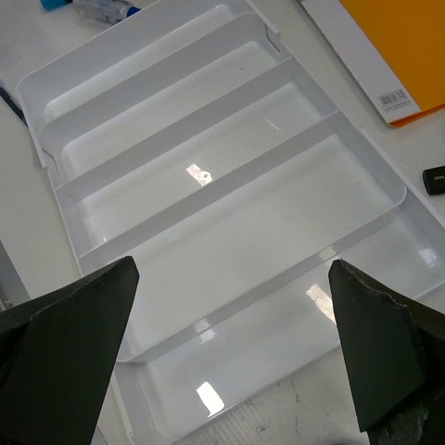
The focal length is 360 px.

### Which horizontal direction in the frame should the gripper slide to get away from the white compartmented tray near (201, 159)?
right

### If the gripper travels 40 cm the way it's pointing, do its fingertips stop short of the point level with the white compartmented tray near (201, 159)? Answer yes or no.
No.

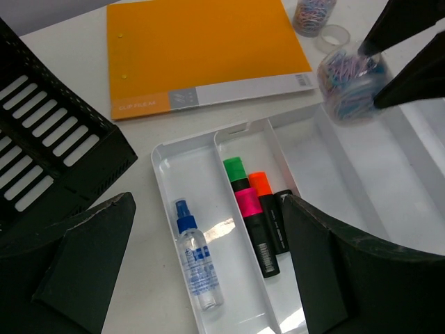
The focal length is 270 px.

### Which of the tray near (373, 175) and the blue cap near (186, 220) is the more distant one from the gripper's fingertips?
tray

